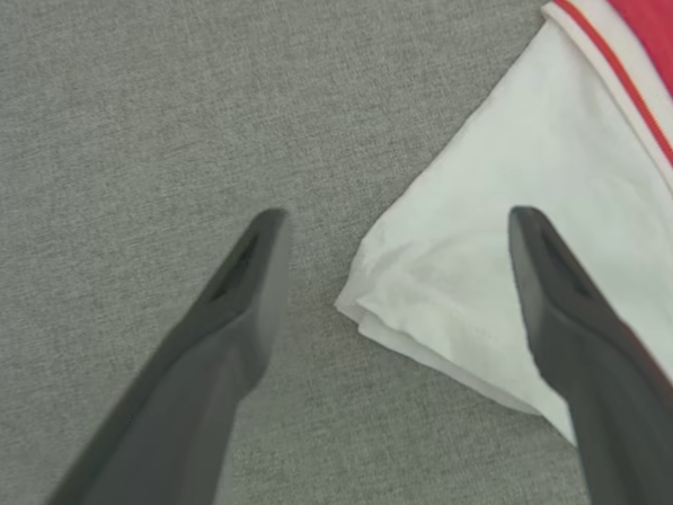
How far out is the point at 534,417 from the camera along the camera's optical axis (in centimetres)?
18.0

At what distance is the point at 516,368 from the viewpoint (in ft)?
0.586

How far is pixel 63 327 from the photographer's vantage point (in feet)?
0.647

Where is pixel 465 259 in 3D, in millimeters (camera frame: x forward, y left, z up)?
(178, -42, -2)

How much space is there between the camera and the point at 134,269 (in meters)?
0.193

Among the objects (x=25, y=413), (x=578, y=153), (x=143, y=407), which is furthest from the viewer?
(x=25, y=413)

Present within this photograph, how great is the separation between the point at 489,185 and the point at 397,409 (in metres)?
0.079

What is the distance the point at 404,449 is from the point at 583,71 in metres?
0.139

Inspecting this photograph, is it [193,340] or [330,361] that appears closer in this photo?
[193,340]

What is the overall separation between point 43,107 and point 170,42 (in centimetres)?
5.1

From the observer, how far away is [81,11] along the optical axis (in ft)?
0.648

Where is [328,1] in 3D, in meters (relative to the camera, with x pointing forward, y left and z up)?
(0.186, 0.003, 0.089)

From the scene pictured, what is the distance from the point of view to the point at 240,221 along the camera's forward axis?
188 millimetres

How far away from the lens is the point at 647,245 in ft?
0.563

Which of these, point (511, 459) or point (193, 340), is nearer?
point (193, 340)

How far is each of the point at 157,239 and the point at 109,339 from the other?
3.7 centimetres

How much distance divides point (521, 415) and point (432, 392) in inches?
1.17

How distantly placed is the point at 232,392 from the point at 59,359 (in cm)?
14.1

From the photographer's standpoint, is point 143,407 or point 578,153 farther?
point 578,153

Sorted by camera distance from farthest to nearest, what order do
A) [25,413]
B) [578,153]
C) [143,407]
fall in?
[25,413] > [578,153] > [143,407]

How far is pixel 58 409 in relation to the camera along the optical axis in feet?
0.649

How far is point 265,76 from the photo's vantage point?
188mm

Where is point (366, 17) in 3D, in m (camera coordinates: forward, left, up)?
(0.185, -0.010, 0.082)
